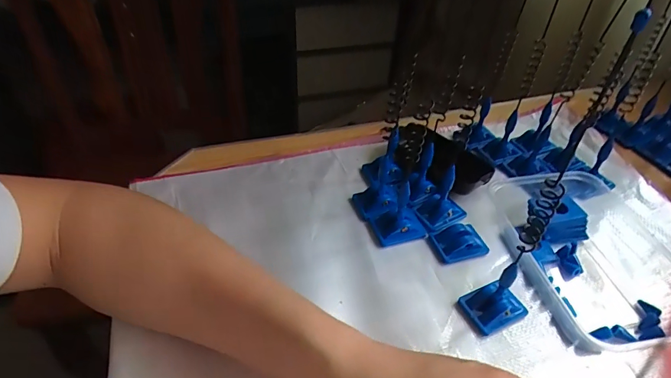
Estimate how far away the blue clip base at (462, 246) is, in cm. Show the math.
Edges: (436, 257), (479, 235)
True size ~ 4.3 cm
Size in the image = sqrt((479 - 436)**2 + (257 - 235)**2) = 48 px
Focal length ~ 410 px
Depth = focal length * true size / size in the image = 410 * 4.3 / 48 = 36.7 cm
